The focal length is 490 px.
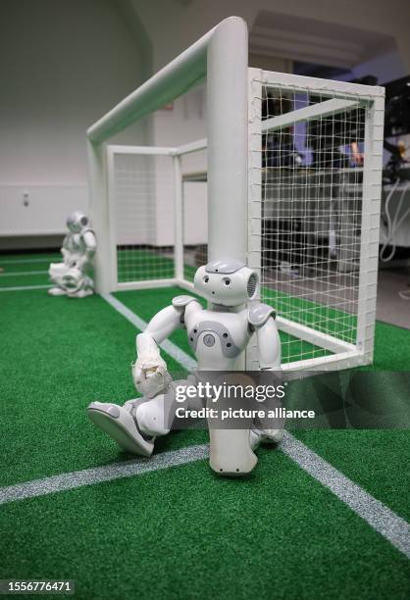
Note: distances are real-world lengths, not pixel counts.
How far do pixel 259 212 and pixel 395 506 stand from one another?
108cm

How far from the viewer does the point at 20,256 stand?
7.75m

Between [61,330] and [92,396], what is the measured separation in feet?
3.99

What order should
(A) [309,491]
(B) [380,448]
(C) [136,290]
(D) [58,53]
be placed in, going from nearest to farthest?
(A) [309,491] < (B) [380,448] < (C) [136,290] < (D) [58,53]

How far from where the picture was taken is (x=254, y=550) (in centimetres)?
117

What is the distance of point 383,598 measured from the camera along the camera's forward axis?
1.02 metres

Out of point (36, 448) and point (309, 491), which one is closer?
point (309, 491)

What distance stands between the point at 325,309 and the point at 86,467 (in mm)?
2440

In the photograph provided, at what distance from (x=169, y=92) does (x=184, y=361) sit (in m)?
1.30

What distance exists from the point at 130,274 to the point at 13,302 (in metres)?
1.84

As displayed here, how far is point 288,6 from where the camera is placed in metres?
7.85

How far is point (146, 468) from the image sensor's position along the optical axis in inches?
61.1

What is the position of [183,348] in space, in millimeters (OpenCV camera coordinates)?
(-120, 277, 2805)

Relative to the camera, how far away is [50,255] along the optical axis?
785 cm

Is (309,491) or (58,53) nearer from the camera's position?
(309,491)

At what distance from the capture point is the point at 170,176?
788 centimetres

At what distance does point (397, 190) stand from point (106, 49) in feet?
17.9

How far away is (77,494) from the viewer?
4.59 feet

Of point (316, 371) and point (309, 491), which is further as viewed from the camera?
point (316, 371)

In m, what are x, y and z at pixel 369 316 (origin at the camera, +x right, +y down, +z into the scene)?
(0.80, 0.08, 2.41)

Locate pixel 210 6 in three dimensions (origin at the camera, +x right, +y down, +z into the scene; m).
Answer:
(0.08, -4.55, 7.63)

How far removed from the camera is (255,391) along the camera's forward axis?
5.12ft

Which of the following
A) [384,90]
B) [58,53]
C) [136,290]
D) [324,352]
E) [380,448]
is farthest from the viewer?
[58,53]
